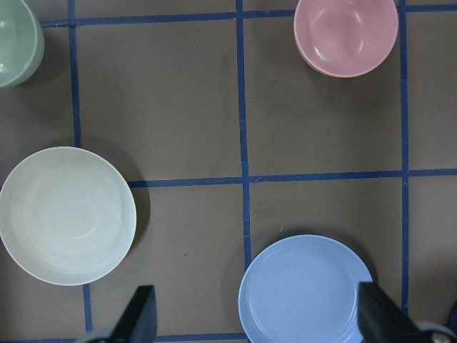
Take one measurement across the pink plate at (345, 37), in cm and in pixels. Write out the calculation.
Actual span: about 13.1 cm
Opposite edges: (295, 38), (395, 38)
Apparent span = 395 - 295 = 100 px
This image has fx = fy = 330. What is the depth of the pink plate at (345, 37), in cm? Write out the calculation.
Distance from the camera = focal length * actual span / apparent span = 330 * 13.1 / 100 = 43.2 cm
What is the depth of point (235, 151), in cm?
49.3
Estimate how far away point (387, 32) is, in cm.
44.6
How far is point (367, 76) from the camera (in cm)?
48.7
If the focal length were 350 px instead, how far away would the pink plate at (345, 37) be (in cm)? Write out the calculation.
Distance from the camera = focal length * actual span / apparent span = 350 * 13.1 / 100 = 45.9 cm
